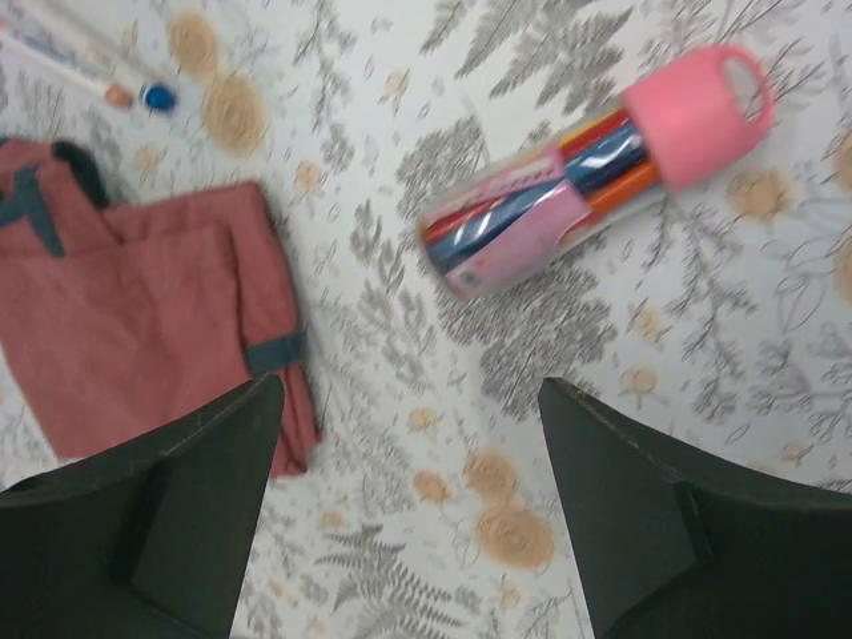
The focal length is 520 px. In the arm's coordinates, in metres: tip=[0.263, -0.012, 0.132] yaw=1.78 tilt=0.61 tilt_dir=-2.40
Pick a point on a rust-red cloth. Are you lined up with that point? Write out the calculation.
Rust-red cloth: pixel (169, 286)
Where the gripper would land if lowered vertically: (482, 298)
Error right in the image ≈ -0.183 m
Error up in the image ≈ -0.015 m (measured parallel to the ground, though from here the point appears above the landing spot)
Image right, in the arm's axes = (cos(yaw), sin(yaw)) = (cos(1.78), sin(1.78)) = (-0.208, 0.978)
Image up, in the arm's axes = (-sin(yaw), cos(yaw)) = (-0.978, -0.208)
Move = error right × image right + error up × image up = -0.183 × (-0.208, 0.978) + (-0.015) × (-0.978, -0.208) = (0.053, -0.176) m
New position = tip + move = (0.263, -0.012) + (0.053, -0.176) = (0.316, -0.188) m
Distance to move = √(0.053² + (-0.176)²) = 0.184 m
Lined up (within 0.02 m)? 0.184 ≥ 0.02, so no
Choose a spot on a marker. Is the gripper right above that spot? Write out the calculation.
Marker: pixel (93, 49)
Where the gripper would land if lowered vertically: (482, 298)
Error right in the image ≈ -0.220 m
Error up in the image ≈ 0.110 m
Image right, in the arm's axes = (cos(yaw), sin(yaw)) = (cos(1.78), sin(1.78)) = (-0.208, 0.978)
Image up, in the arm's axes = (-sin(yaw), cos(yaw)) = (-0.978, -0.208)
Move = error right × image right + error up × image up = -0.220 × (-0.208, 0.978) + 0.110 × (-0.978, -0.208) = (-0.062, -0.238) m
New position = tip + move = (0.263, -0.012) + (-0.062, -0.238) = (0.201, -0.250) m
Distance to move = √((-0.062)² + (-0.238)²) = 0.246 m
Lined up (within 0.02 m)? 0.246 ≥ 0.02, so no
